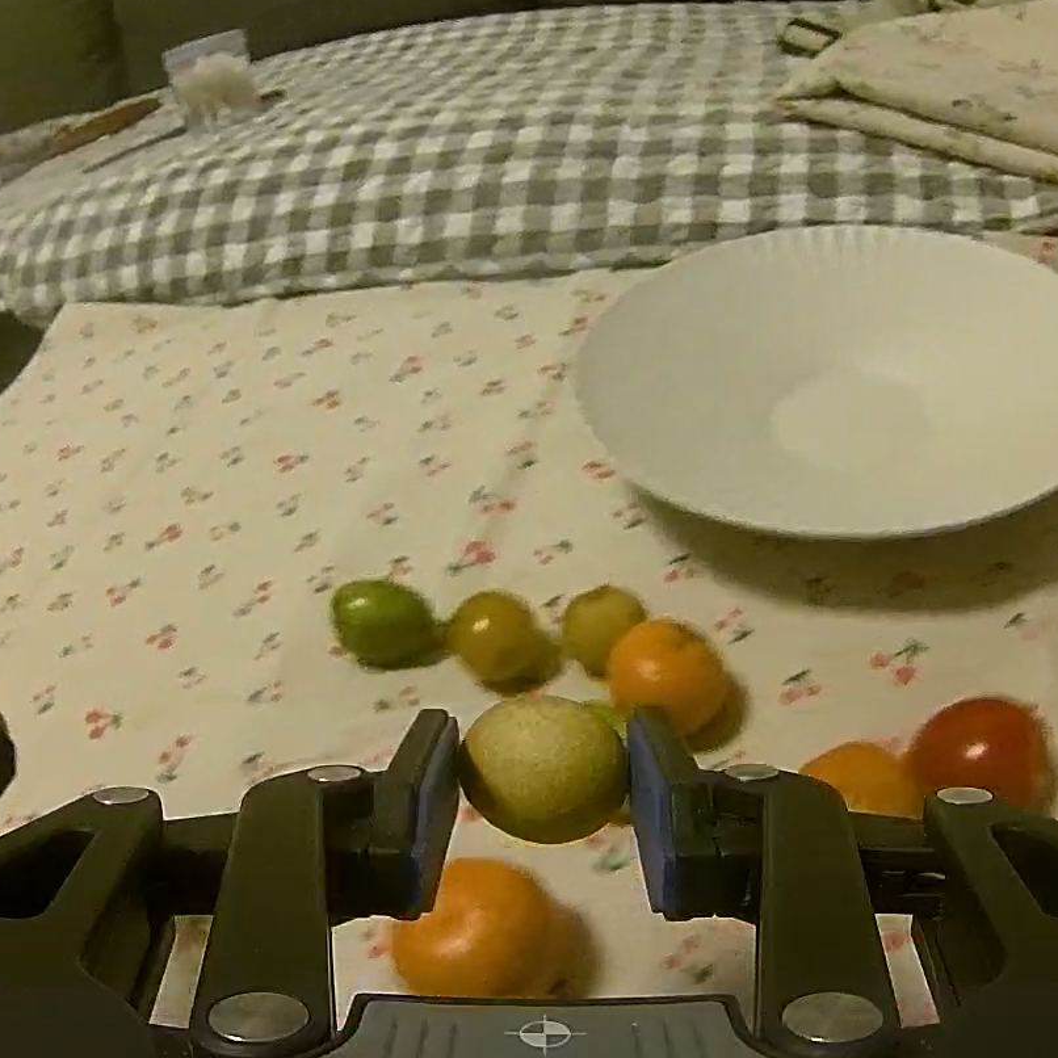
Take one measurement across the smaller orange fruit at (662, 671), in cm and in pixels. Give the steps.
Real size: about 3.7 cm
Endpoints: (611, 649), (729, 700)
Size in pixels = sqrt((729 - 611)^2 + (700 - 649)^2) = 129 px
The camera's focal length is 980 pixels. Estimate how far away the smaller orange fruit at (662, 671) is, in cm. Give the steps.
Depth = focal length * real size / size in pixels = 980 * 3.7 / 129 = 28.1 cm
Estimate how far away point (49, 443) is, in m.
0.51
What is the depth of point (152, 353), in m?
0.57
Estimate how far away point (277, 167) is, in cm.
60.5
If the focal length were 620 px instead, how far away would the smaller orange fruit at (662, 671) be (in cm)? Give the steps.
Depth = focal length * real size / size in pixels = 620 * 3.7 / 129 = 17.8 cm
